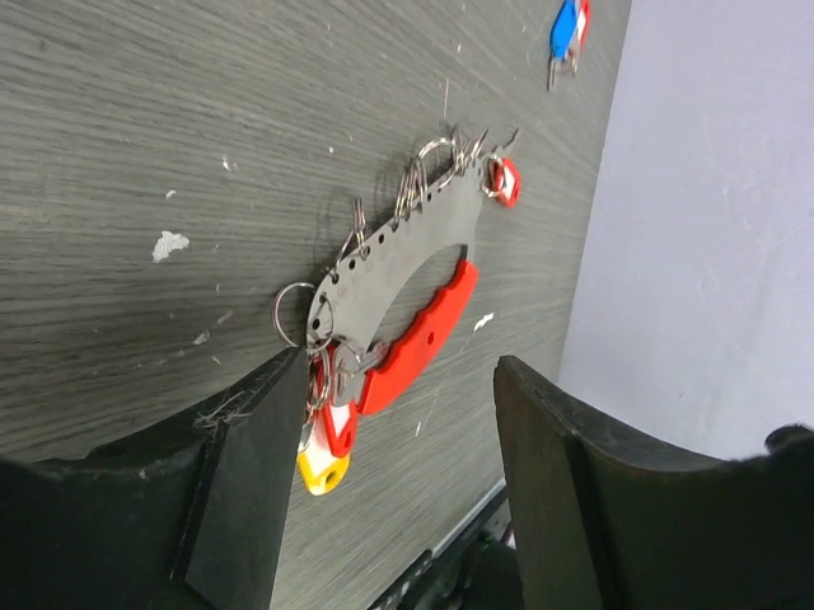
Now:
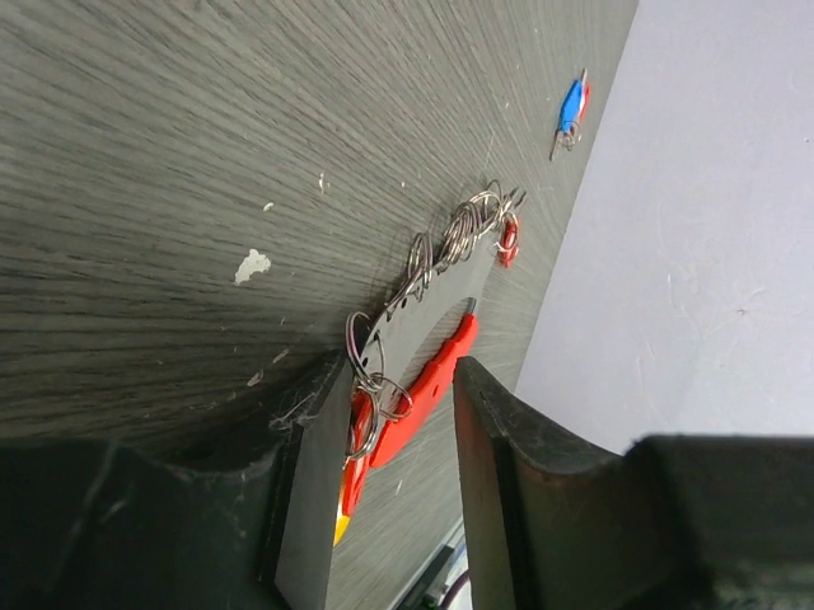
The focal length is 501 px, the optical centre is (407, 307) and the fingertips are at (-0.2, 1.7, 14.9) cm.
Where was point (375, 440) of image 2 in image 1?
[352, 392]
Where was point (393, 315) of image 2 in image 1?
[341, 277]
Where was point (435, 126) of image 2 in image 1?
[358, 88]
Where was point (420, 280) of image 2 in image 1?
[369, 239]
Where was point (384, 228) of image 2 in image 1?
[319, 192]
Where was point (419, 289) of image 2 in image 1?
[368, 248]
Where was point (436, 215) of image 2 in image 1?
[386, 171]
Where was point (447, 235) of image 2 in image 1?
[400, 189]
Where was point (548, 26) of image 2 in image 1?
out of view
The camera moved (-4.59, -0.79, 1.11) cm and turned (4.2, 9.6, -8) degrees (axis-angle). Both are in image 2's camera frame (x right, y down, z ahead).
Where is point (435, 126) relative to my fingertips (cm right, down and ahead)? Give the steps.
Match in image 1: (358, 88)
Lens distortion: small
Corrected for the turn = (358, 88) rotated by (-4.2, -9.6, 8) degrees = (303, 115)
Shift in x = 303 − 435 = -132 px
Pixels from centre = 303 − 407 = -104 px
Depth = (focal length × move right − pixels from centre × move ahead) / shift = (501 × (-4.59) − (-104) × 1.11) / (-132) = (-2299.59 − (-115.44)) / (-132) = -2184.15 / (-132) = 16.5 cm
Right of the camera = (x − centre x) × depth / focal length = (435 − 407) × 16.5 / 501 = 0.9 cm
Down from the camera = (y − centre y) × depth / focal length = (126 − 307) × 16.5 / 501 = -6.0 cm
From the fingertips = (right, down, depth) − fingertips = (0.9, -6.0, 16.5) − (-0.2, 1.7, 14.9) = (1.1, -7.7, 1.6) cm
Would closing now pinch that exact spot? no
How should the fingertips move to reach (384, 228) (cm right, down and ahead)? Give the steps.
Match in image 1: (319, 192)
Lens distortion: small
Corrected for the turn = (319, 192) rotated by (-4.2, -9.6, 8) degrees = (246, 209)
Shift in x = 246 − 384 = -138 px
Pixels from centre = 246 − 407 = -161 px
Depth = (focal length × move right − pixels from centre × move ahead) / shift = (501 × (-4.59) − (-161) × 1.11) / (-138) = (-2299.59 − (-178.71)) / (-138) = -2120.88 / (-138) = 15.4 cm
Right of the camera = (x − centre x) × depth / focal length = (384 − 407) × 15.4 / 501 = -0.7 cm
Down from the camera = (y − centre y) × depth / focal length = (228 − 307) × 15.4 / 501 = -2.4 cm
From the fingertips = (right, down, depth) − fingertips = (-0.7, -2.4, 15.4) − (-0.2, 1.7, 14.9) = (-0.5, -4.1, 0.5) cm
Would closing now pinch that exact spot? no
